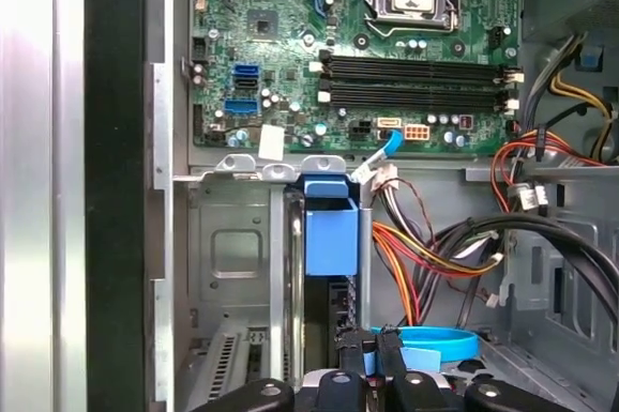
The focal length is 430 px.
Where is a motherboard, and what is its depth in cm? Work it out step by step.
Pixel: (341, 35)
Endpoints: (192, 39), (516, 39)
Size in the image = 516 - 192 = 324 px
Physical size ≈ 24.8 cm
Depth = focal length · physical size / size in the image = 430 · 24.8 / 324 = 32.9 cm
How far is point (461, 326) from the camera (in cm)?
32.0
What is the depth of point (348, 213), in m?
0.173
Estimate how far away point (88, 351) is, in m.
0.143
